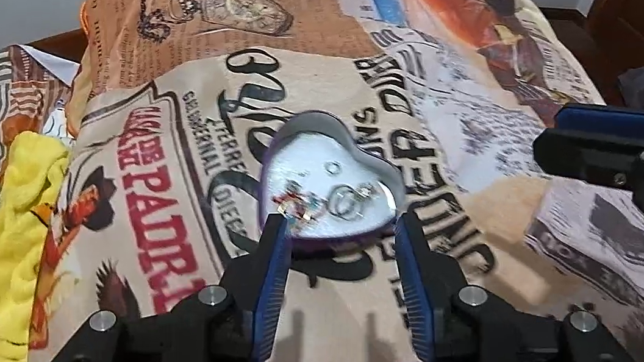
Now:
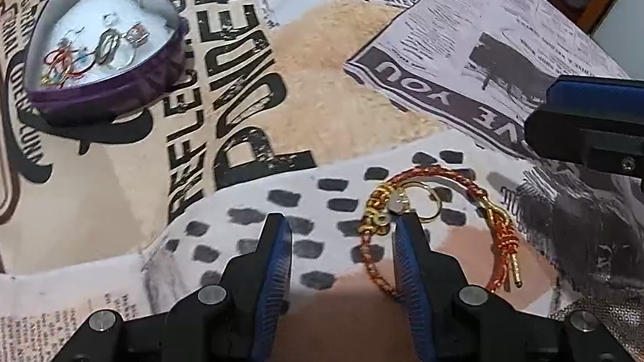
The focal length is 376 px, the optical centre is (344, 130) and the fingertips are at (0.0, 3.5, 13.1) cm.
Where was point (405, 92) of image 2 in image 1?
[559, 258]
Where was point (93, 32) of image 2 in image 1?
[318, 179]
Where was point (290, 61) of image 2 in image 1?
[490, 233]
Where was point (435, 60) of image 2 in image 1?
[571, 226]
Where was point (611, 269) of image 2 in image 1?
out of view
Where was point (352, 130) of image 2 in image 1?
[535, 289]
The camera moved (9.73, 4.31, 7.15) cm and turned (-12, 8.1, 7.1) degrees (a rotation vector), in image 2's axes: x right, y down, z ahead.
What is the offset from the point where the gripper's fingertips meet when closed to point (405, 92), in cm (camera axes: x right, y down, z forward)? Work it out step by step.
In image 1: (559, 258)
Lens distortion: too large to triangulate
Estimated depth ~ 18.8 cm
Right of the camera = (x - centre x) * depth / focal length = (405 - 344) * 18.8 / 376 = 3.0 cm
Down from the camera = (y - centre y) * depth / focal length = (92 - 130) * 18.8 / 376 = -1.9 cm
Offset = (right, down, depth) - fingertips = (3.0, -1.9, 18.8) - (0.0, 3.5, 13.1) = (3.0, -5.4, 5.7) cm
Would the fingertips close on that exact spot? no
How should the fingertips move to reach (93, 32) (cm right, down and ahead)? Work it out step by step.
In image 1: (318, 179)
Lens distortion: too large to triangulate
Estimated depth ~ 18.2 cm
Right of the camera ~ -15.0 cm
Down from the camera ~ -5.9 cm
Offset = (right, down, depth) - fingertips = (-15.0, -5.9, 18.2) - (0.0, 3.5, 13.1) = (-15.0, -9.4, 5.1) cm
Would the fingertips close on that exact spot? no
